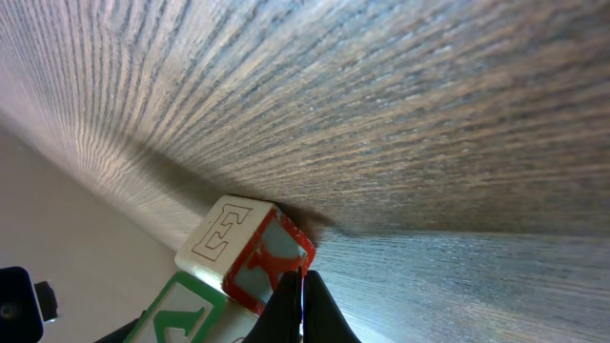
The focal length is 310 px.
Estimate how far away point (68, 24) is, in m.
0.076
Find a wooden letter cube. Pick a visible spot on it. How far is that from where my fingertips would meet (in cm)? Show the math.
Where the fingertips would meet: pixel (301, 284), depth ≈ 9.5 cm
Wooden letter cube: pixel (246, 246), depth ≈ 9.1 cm
Ahead = object depth - fingertip depth = 9.1 - 9.5 = -0.4 cm
Right of the fingertips ≈ -1.6 cm
Down from the fingertips ≈ -1.3 cm
Distance = √(ahead² + right² + down²) = √((-0.4)² + (-1.6)² + (-1.3)²) = 2.1 cm
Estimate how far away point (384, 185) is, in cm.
6.0
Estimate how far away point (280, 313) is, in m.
0.065
